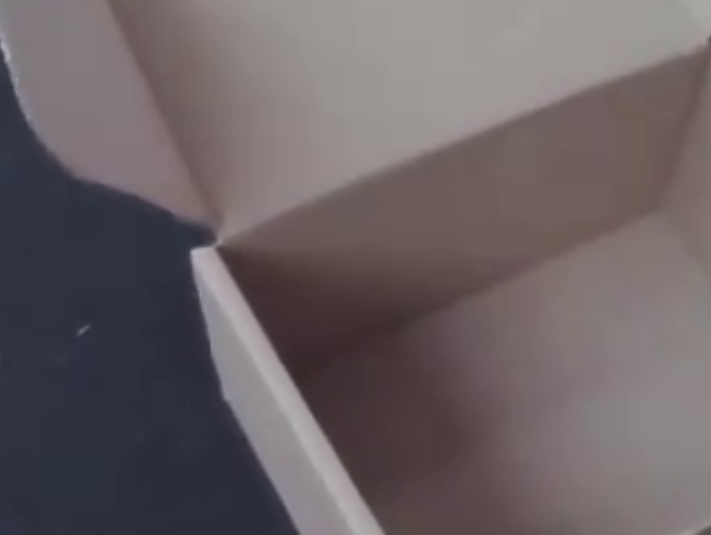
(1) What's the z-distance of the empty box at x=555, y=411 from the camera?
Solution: 15.3 inches, roughly.
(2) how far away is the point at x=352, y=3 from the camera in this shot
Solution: 13.4 inches or so.
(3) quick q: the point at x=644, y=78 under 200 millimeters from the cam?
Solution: nope
